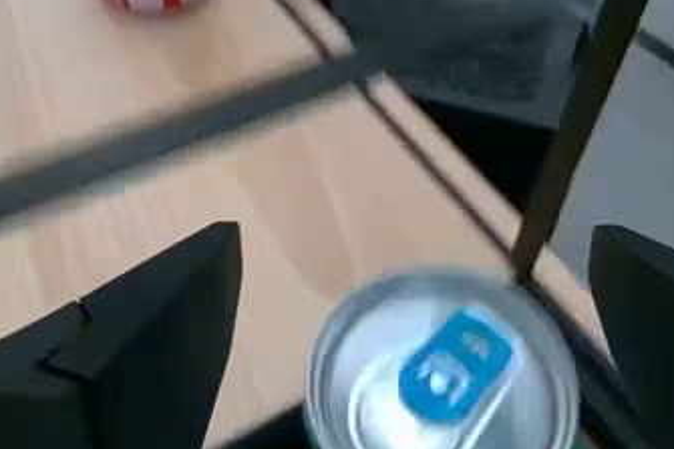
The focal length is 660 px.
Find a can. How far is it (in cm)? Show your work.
Pixel: (441, 377)
Edge pixels: (306, 384), (576, 384)
Size in the image = 576 − 306 = 270 px
Real size ≈ 5.4 cm
Distance = focal length × real size / size in the image = 660 × 5.4 / 270 = 13.2 cm
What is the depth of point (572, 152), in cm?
22.5
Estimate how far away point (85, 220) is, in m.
0.263
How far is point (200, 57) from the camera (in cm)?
33.6
